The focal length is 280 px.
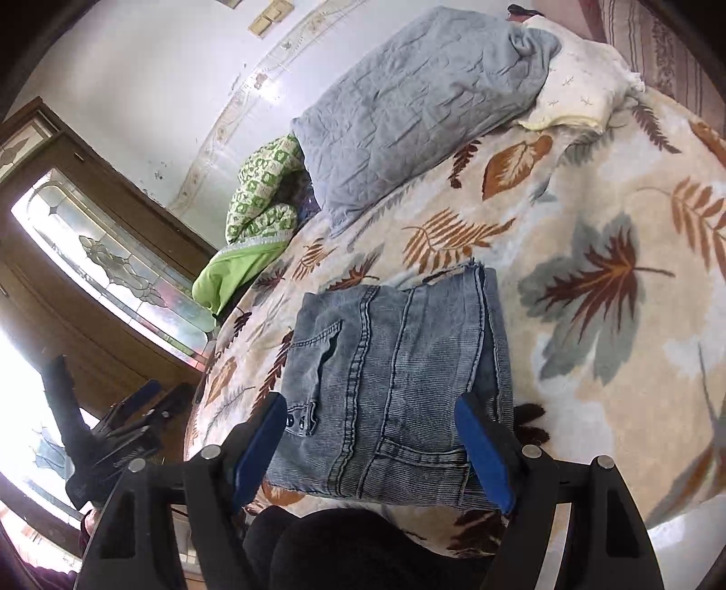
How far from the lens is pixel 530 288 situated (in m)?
0.20

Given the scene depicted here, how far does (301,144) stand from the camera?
2.070ft

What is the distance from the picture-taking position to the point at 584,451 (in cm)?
12.0

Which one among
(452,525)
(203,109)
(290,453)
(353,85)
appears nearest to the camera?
(452,525)

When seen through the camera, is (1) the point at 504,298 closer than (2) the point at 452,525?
No

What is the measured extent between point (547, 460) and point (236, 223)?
88.2cm

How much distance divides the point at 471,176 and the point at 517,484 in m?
0.45

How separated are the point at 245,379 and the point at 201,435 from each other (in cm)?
21.9

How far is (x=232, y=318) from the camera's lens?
2.448 feet

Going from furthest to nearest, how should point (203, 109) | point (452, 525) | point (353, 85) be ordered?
point (203, 109), point (353, 85), point (452, 525)

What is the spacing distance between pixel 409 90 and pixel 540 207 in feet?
1.29

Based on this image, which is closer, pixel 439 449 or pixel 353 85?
pixel 439 449

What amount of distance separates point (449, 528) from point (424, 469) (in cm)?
6.8

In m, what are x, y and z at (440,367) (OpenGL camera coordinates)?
(0.052, -0.034, -0.193)

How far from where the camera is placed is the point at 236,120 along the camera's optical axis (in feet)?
2.66

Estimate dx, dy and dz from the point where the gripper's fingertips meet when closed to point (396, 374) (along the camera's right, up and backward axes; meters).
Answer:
(0.020, -0.005, -0.081)

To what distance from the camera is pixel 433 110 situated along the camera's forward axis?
1.264 ft

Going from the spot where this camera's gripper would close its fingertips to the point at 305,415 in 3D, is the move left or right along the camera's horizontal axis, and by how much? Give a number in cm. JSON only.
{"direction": "left", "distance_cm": 6.0}

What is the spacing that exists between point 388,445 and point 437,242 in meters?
0.27

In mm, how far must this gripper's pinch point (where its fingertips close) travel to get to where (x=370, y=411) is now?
84

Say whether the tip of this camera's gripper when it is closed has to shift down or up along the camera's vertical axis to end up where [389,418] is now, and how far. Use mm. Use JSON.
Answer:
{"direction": "down", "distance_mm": 35}

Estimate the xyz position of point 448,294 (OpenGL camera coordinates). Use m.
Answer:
(0.067, 0.022, -0.229)

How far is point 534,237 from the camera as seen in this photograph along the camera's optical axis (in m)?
0.21

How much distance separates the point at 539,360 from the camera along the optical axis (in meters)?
0.17

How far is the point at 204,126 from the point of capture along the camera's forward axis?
0.82m

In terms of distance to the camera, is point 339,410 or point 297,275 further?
point 297,275

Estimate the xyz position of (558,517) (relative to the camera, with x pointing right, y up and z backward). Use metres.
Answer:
(0.121, -0.126, -0.113)
